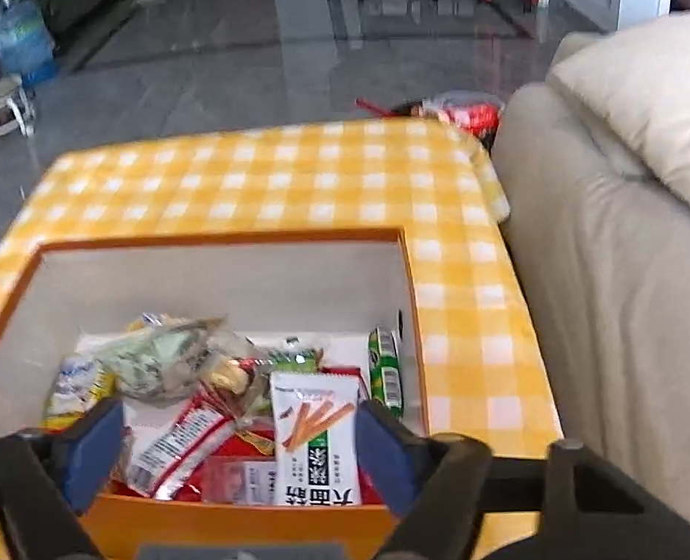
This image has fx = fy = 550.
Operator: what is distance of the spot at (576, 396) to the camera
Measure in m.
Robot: I'd estimate 0.604 m.
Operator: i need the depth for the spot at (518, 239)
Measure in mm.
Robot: Roughly 819 mm.
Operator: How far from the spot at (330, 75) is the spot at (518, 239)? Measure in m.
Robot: I get 1.322 m.
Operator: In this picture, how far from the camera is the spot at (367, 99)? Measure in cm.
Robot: Close to 175.7 cm.
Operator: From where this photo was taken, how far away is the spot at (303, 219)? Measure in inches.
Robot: 23.3 in.
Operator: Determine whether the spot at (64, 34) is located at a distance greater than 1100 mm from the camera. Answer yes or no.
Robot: Yes
